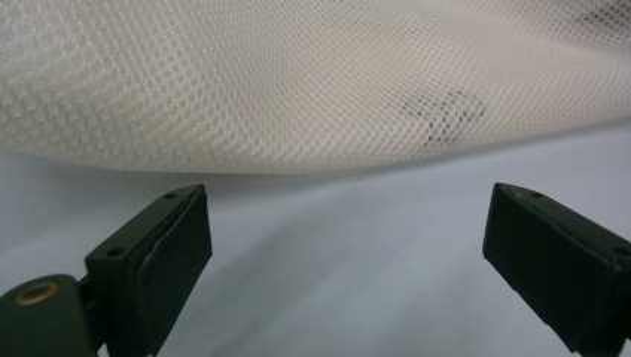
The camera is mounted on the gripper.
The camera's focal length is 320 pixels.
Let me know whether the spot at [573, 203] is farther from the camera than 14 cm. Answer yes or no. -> yes
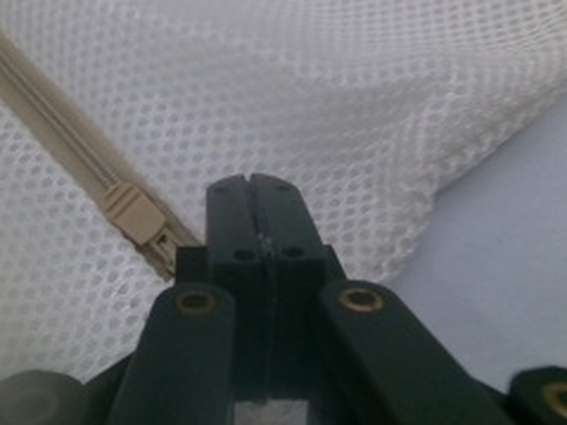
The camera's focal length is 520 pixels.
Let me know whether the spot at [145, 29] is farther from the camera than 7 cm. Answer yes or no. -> yes
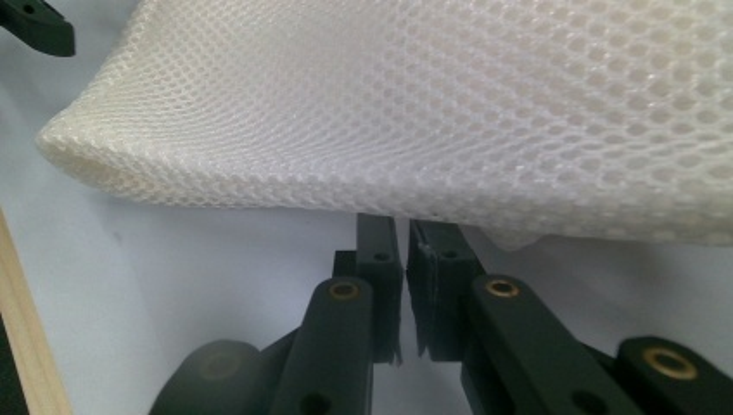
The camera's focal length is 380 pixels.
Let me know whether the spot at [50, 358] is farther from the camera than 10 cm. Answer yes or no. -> yes
